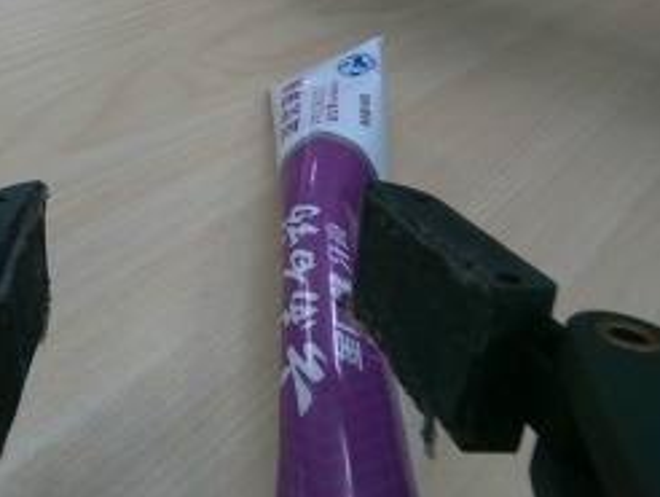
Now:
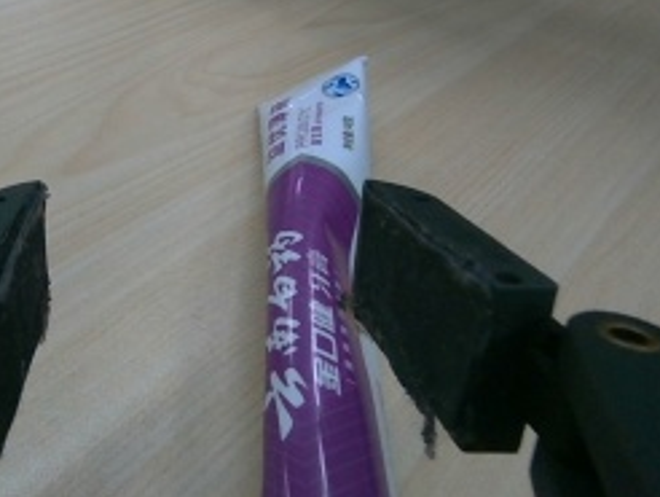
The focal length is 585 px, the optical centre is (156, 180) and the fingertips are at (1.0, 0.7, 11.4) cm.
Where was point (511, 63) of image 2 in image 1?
[525, 54]
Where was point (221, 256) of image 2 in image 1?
[232, 235]
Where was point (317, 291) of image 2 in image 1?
[336, 264]
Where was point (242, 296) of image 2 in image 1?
[254, 275]
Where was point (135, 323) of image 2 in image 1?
[142, 300]
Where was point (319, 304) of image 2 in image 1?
[338, 277]
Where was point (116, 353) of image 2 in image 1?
[122, 330]
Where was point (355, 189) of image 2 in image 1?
[373, 165]
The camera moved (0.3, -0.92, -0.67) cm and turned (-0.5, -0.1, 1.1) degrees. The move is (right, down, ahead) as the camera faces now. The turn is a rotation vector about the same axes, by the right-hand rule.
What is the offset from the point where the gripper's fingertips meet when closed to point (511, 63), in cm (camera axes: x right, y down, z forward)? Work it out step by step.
Same point in image 1: (525, 54)
Lens distortion: small
With the camera's turn undone = (525, 54) rotated by (0.5, 0.1, -1.1) degrees = (525, 41)
Shift in y = 41 - 63 = -22 px
Pixels from centre = 41 - 180 = -139 px
Depth = (focal length × move down - pixels from centre × move ahead) / shift = (585 × (-0.92) - (-139) × (-0.67)) / (-22) = (-538.2 - 93.13) / (-22) = -631.33 / (-22) = 28.7 cm
Right of the camera ≈ 17.6 cm
Down from the camera ≈ -5.8 cm
Offset = (right, down, depth) - fingertips = (17.6, -5.8, 28.7) - (1.0, 0.7, 11.4) = (16.6, -6.5, 17.3) cm
Between the fingers? no
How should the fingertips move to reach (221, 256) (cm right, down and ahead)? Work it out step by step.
Same point in image 1: (232, 235)
Lens distortion: small
With the camera's turn undone = (232, 235) rotated by (0.5, 0.1, -1.1) degrees = (234, 228)
Shift in y = 228 - 256 = -28 px
Pixels from centre = 228 - 180 = 48 px
Depth = (focal length × move down - pixels from centre × move ahead) / shift = (585 × (-0.92) - 48 × (-0.67)) / (-28) = (-538.2 - (-32.16)) / (-28) = -506.04 / (-28) = 18.1 cm
Right of the camera = (x - centre x) × depth / focal length = (221 - 156) × 18.1 / 585 = 2.0 cm
Down from the camera = (y - centre y) × depth / focal length = (256 - 180) × 18.1 / 585 = 2.4 cm
Offset = (right, down, depth) - fingertips = (2.0, 2.4, 18.1) - (1.0, 0.7, 11.4) = (1.0, 1.7, 6.7) cm
Between the fingers? no
